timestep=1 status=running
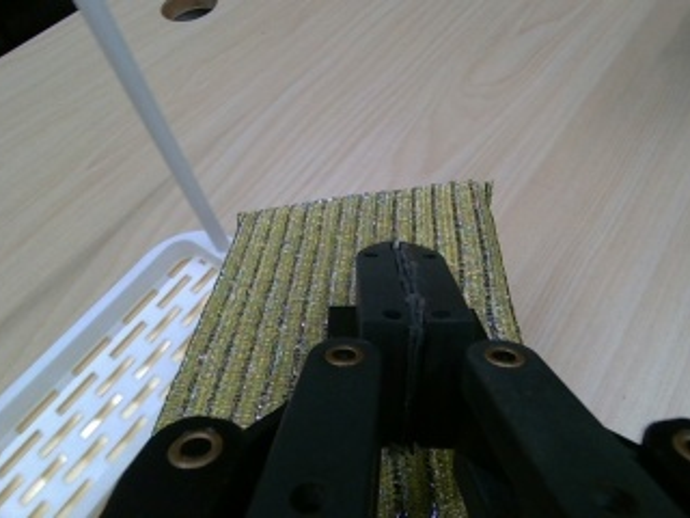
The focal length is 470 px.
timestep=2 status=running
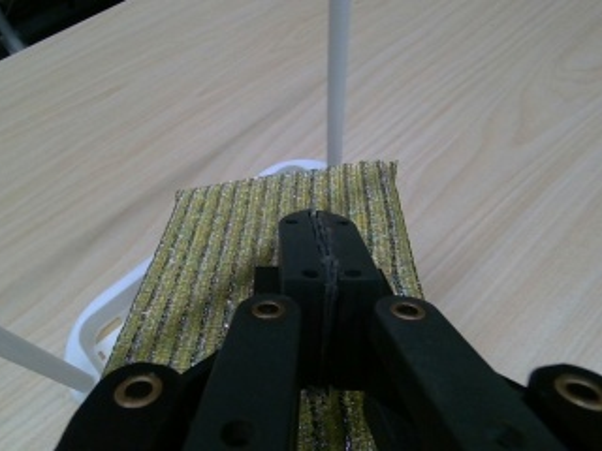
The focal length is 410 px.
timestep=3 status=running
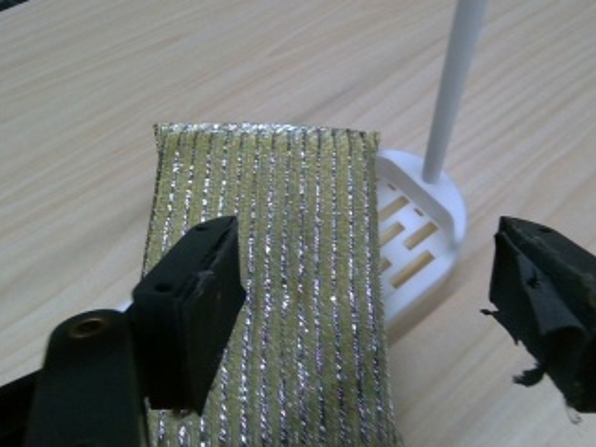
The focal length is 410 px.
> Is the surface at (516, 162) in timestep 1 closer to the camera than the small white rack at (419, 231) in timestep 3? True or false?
false
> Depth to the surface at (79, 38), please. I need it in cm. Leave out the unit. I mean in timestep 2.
35.8
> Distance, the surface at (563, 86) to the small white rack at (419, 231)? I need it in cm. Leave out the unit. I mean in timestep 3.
13.4
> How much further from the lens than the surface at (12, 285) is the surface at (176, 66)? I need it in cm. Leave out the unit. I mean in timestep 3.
6.2
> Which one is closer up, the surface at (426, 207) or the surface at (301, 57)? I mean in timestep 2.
surface at (426, 207)
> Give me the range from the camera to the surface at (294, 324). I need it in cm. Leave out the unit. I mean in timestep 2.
7.1
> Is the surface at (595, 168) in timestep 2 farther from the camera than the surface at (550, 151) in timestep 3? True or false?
true
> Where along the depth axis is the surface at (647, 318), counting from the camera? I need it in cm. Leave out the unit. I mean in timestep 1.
22.4
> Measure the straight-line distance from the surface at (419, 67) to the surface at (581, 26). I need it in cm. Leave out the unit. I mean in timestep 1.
13.2
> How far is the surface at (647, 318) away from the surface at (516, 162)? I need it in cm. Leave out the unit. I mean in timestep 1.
11.4
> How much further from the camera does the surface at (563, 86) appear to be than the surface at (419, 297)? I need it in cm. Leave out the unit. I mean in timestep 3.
5.8
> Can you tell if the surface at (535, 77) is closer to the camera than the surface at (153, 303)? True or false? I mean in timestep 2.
false
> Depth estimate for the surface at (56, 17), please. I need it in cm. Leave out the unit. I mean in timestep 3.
30.6
